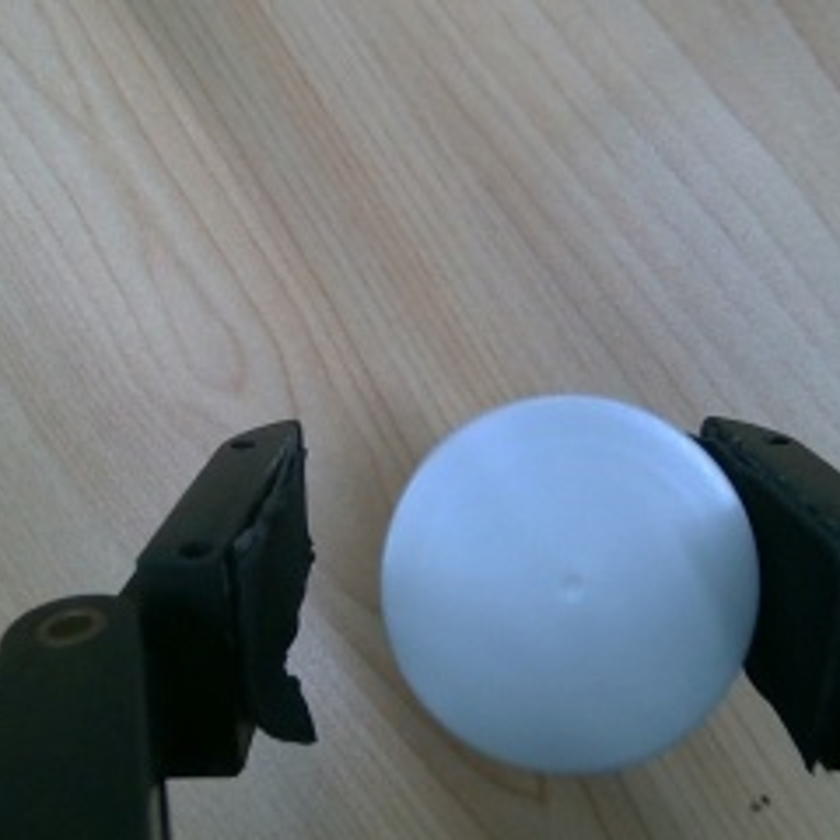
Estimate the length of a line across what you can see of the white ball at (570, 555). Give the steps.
Actual span ≈ 4.4 cm
Opposite edges: (570, 397), (570, 771)
Apparent span = 771 - 397 = 374 px
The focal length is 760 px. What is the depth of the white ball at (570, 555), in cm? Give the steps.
Distance = focal length × actual span / apparent span = 760 × 4.4 / 374 = 8.9 cm
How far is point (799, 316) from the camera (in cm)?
13.4
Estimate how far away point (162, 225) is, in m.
0.135
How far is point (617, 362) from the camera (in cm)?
13.4
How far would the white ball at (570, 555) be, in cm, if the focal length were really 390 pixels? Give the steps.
Distance = focal length × actual span / apparent span = 390 × 4.4 / 374 = 4.6 cm
